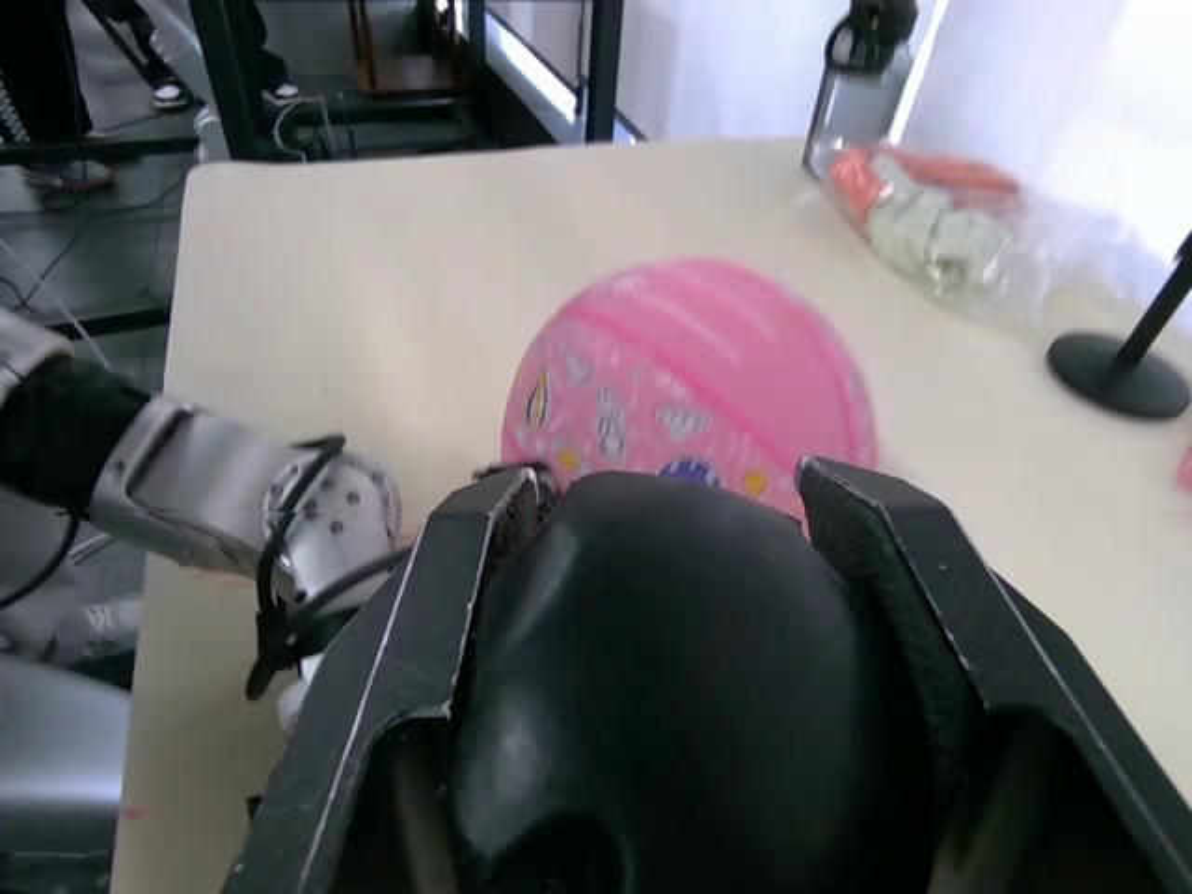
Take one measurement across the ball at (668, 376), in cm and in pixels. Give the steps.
Actual size ≈ 15.3 cm
Edge pixels: (524, 357), (869, 403)
Size in the image = √((869 − 524)² + (403 − 357)²) = 348 px
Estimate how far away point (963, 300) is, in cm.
62.3
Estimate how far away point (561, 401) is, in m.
0.30
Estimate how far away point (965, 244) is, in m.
0.62
